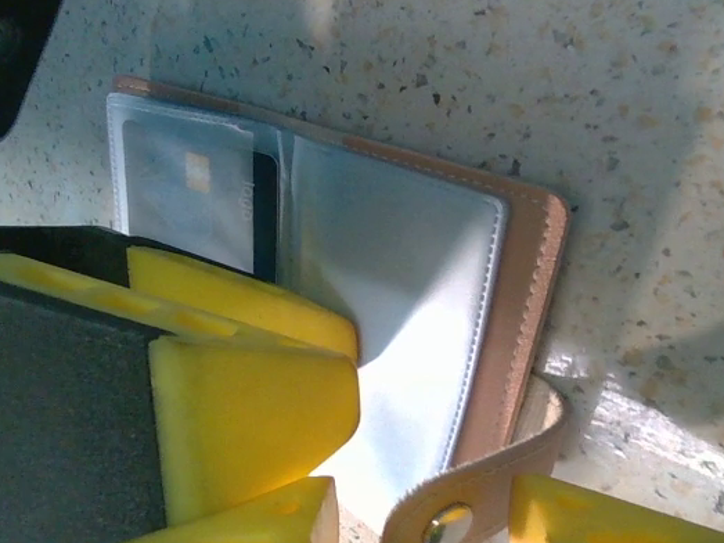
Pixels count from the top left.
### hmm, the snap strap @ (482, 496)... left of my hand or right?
right

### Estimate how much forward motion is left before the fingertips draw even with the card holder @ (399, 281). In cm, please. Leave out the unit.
5

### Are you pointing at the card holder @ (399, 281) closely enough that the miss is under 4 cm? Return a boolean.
True

